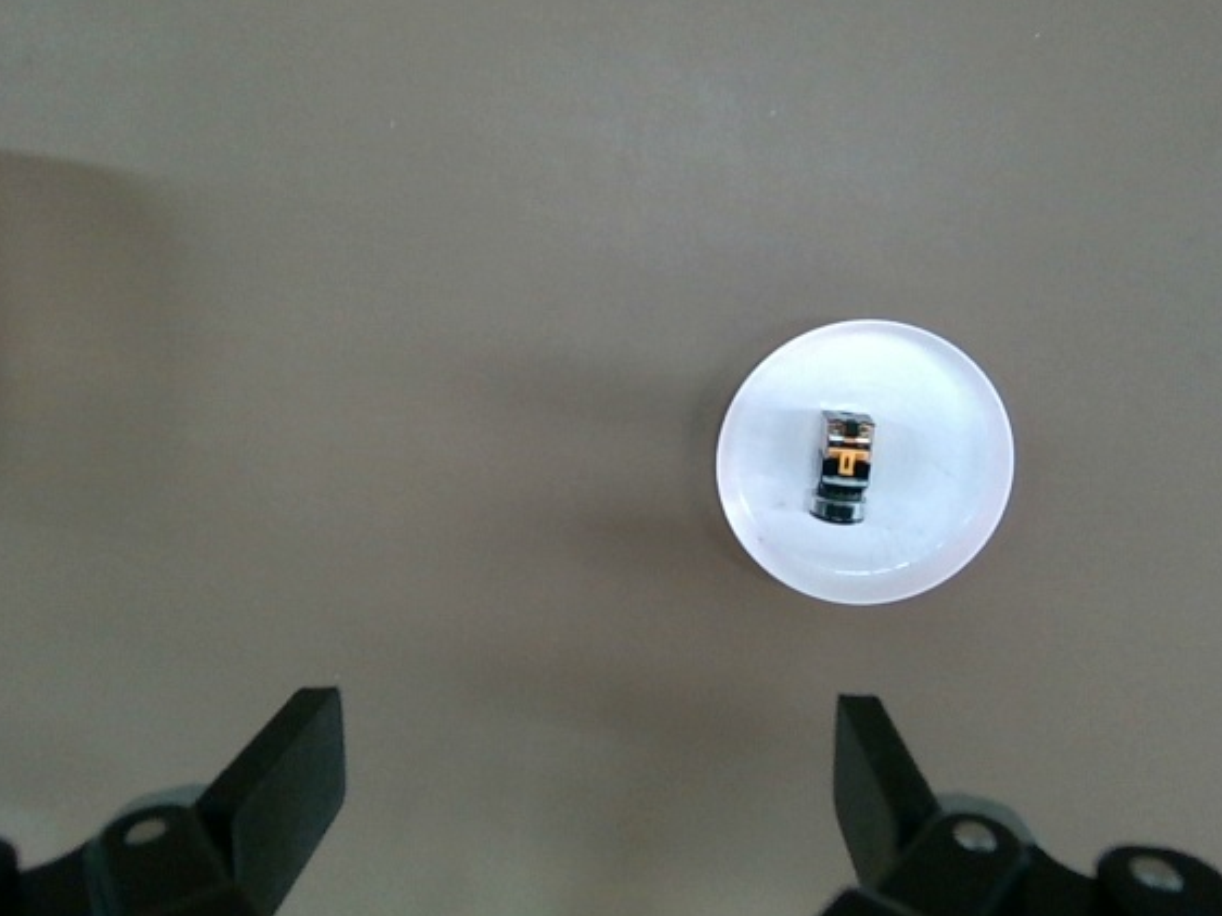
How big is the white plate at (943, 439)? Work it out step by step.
Actual size ≈ 18.5 cm
Opposite edges: (717, 461), (1012, 461)
Size in pixels = 1012 - 717 = 295 px
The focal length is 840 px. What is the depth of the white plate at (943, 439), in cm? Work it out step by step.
Distance from the camera = focal length · actual size / size in pixels = 840 · 18.5 / 295 = 52.7 cm
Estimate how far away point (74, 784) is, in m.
0.642
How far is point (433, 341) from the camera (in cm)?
55.7
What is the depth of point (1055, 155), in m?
0.503
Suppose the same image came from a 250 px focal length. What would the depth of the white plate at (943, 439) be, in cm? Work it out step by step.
Distance from the camera = focal length · actual size / size in pixels = 250 · 18.5 / 295 = 15.7 cm
